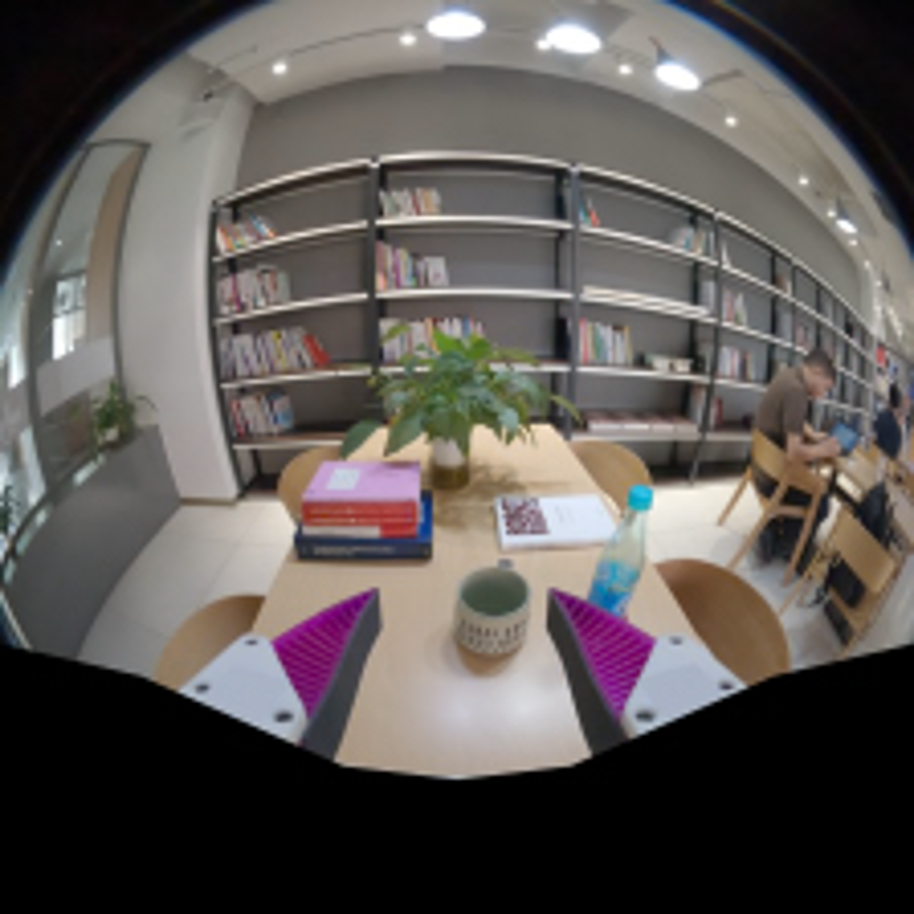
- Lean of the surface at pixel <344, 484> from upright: 89°
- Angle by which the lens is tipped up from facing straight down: 66°
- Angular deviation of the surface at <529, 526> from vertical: 88°
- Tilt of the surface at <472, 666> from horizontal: 0°
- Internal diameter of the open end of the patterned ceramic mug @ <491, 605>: 3.5 inches
